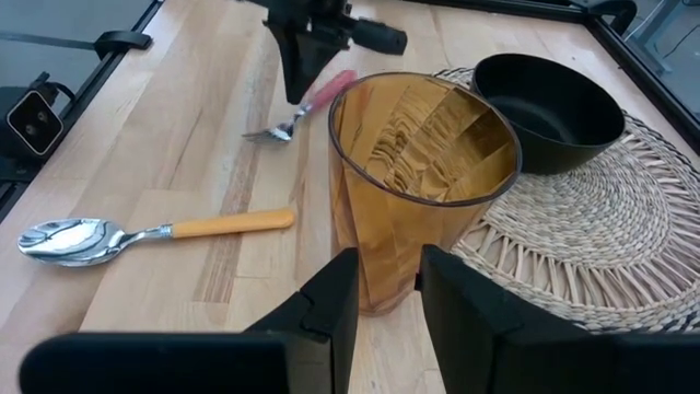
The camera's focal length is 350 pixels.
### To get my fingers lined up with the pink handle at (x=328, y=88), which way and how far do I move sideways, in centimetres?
left 3.9

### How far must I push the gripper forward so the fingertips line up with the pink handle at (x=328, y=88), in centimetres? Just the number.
35.7

